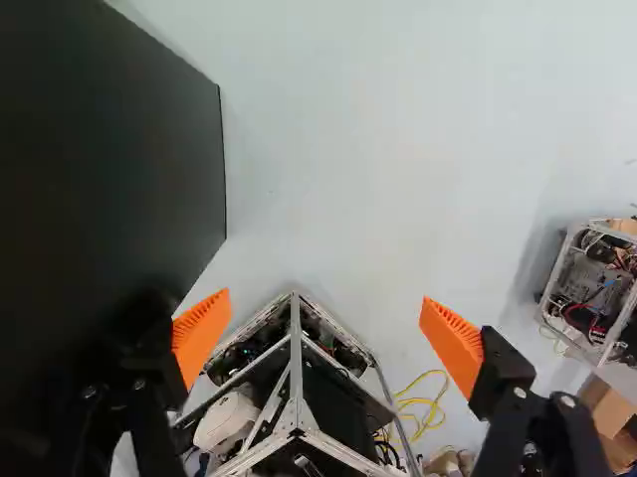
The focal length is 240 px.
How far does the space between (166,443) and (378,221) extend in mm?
877

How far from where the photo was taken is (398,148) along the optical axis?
0.811 meters

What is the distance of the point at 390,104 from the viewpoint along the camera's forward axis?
75.5 cm

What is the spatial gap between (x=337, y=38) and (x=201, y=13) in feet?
1.199

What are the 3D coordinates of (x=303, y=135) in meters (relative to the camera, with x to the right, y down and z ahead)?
(-0.079, -0.364, 0.756)

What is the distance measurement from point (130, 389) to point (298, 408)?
17.07 inches

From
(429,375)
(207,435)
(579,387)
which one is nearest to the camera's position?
(207,435)

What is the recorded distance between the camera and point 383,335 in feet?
3.709

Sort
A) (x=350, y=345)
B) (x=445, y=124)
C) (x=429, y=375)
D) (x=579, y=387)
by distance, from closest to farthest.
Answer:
(x=445, y=124)
(x=350, y=345)
(x=429, y=375)
(x=579, y=387)

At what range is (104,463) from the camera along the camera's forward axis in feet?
0.294

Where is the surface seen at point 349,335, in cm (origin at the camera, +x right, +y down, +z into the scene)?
(9.2, 35.9, 100.1)

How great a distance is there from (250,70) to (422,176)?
2.111 feet

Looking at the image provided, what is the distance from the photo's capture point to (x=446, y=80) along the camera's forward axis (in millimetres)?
748

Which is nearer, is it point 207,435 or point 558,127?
point 207,435

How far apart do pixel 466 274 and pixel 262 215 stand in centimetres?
90.7

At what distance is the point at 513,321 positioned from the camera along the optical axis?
121.7 centimetres

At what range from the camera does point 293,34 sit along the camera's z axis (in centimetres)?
64.8

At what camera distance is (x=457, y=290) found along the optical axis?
1090mm

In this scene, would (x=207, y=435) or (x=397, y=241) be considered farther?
(x=397, y=241)

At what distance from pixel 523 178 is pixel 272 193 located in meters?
0.962

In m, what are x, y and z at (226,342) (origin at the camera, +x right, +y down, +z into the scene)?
(-0.383, 0.349, 0.900)

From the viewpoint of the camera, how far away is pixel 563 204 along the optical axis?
3.236ft
